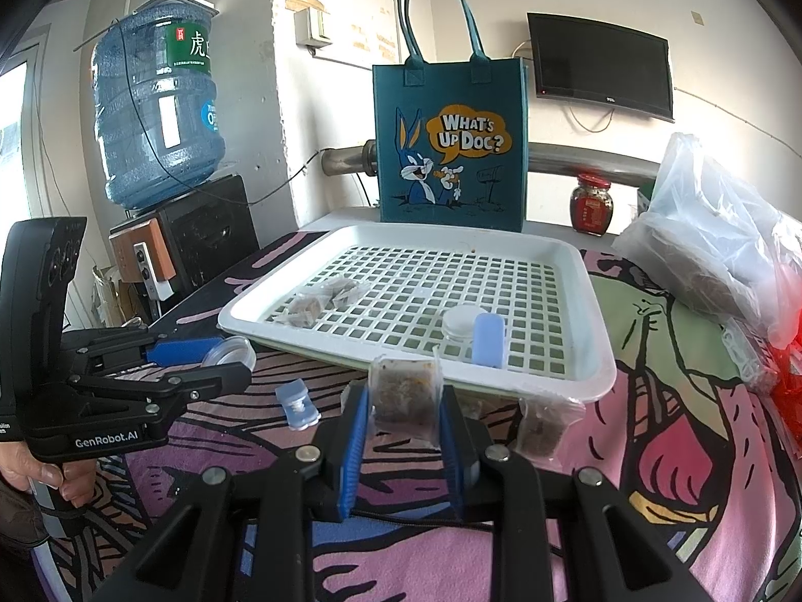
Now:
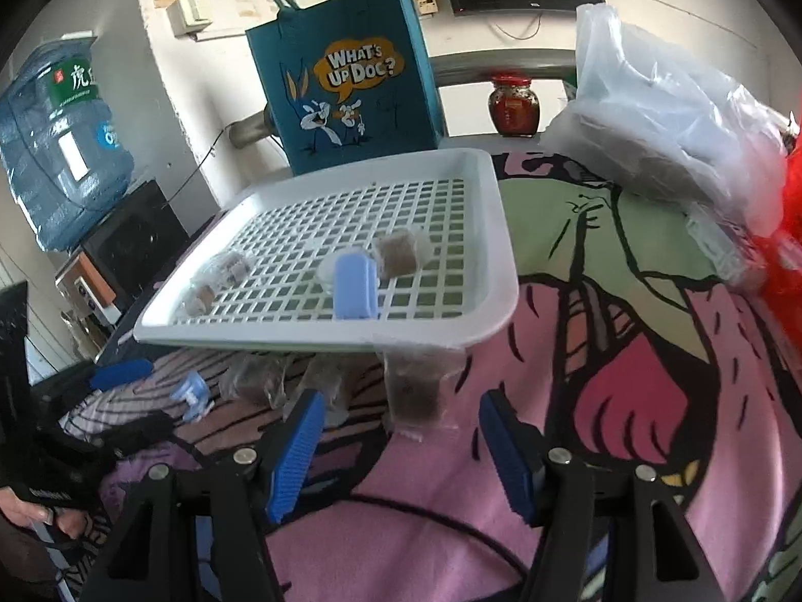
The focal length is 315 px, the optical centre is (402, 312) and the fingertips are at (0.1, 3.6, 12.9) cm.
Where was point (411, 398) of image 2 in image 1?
[539, 437]
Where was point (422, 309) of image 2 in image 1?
[534, 372]
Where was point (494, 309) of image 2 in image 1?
[602, 380]
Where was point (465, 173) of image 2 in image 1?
[555, 262]
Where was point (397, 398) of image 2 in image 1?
[526, 436]
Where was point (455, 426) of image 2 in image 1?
[559, 465]
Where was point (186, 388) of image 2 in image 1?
[304, 394]
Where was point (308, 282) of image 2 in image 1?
[425, 327]
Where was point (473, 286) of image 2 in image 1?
[572, 361]
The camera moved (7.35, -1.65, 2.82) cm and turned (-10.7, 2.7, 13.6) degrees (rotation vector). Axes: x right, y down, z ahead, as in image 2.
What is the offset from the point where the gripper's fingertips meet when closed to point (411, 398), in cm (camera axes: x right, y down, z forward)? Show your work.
In image 1: (539, 437)
Lens distortion: too large to triangulate
Estimated depth: about 13.3 cm
Right of the camera = (x - centre x) * depth / focal length = (411 - 402) * 13.3 / 315 = 0.4 cm
Down from the camera = (y - centre y) * depth / focal length = (398 - 312) * 13.3 / 315 = 3.6 cm
Offset = (right, down, depth) - fingertips = (0.4, 3.6, 13.3) - (0.1, 3.6, 12.9) = (0.3, 0.0, 0.4) cm
Would closing now pinch that exact spot? yes
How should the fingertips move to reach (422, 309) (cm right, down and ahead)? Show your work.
In image 1: (534, 372)
Lens distortion: too large to triangulate
Estimated depth: about 18.0 cm
Right of the camera = (x - centre x) * depth / focal length = (422 - 402) * 18.0 / 315 = 1.1 cm
Down from the camera = (y - centre y) * depth / focal length = (309 - 312) * 18.0 / 315 = -0.2 cm
Offset = (right, down, depth) - fingertips = (1.1, -0.2, 18.0) - (0.1, 3.6, 12.9) = (1.0, -3.8, 5.1) cm
Would closing now pinch that exact spot? no
